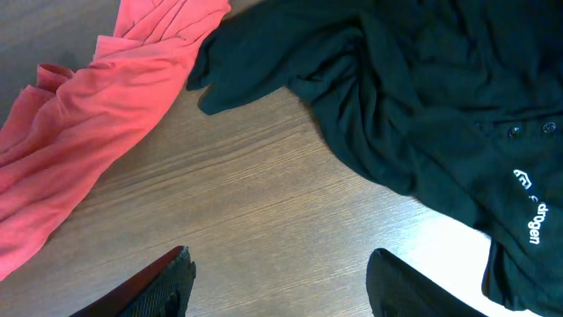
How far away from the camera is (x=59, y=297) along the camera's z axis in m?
0.388

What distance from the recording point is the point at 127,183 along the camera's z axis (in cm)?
38.5

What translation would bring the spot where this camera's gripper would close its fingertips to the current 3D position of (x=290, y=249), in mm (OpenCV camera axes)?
(15, 80, 263)

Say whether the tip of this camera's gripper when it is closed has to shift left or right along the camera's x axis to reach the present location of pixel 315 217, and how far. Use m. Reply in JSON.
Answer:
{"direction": "right", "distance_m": 0.045}

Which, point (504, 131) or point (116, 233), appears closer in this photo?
point (504, 131)

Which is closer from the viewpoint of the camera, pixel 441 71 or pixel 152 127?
pixel 441 71

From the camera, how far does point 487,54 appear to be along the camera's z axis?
0.337 m

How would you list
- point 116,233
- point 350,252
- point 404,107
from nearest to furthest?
point 404,107 → point 350,252 → point 116,233

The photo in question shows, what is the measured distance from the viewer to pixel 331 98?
0.337 m

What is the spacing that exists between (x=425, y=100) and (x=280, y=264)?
26.2cm

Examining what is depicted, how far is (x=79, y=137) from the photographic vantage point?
34.2 centimetres

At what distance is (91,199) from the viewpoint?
15.35 inches

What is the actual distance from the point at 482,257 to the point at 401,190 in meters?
0.125

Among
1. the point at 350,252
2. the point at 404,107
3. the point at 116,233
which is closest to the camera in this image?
the point at 404,107

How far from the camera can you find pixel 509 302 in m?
0.320

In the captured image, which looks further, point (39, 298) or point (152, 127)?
point (39, 298)

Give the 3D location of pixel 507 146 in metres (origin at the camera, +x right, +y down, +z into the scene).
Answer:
(0.264, -0.013, 0.327)

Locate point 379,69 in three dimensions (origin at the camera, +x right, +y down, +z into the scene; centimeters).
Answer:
(10.8, -9.6, 30.6)

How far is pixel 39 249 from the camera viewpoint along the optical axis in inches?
14.62

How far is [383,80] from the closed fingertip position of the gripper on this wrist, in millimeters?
268

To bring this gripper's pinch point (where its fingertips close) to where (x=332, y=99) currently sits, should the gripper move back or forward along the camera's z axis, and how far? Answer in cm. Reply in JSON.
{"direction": "forward", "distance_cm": 24.2}

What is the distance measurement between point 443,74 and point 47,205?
50.4cm

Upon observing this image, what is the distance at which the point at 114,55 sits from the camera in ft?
1.121

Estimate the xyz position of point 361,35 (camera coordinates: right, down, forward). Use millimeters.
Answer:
(91, -136, 315)

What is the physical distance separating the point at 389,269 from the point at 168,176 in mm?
349

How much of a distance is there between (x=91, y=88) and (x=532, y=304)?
1.842 ft

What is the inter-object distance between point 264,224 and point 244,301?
3.96 inches
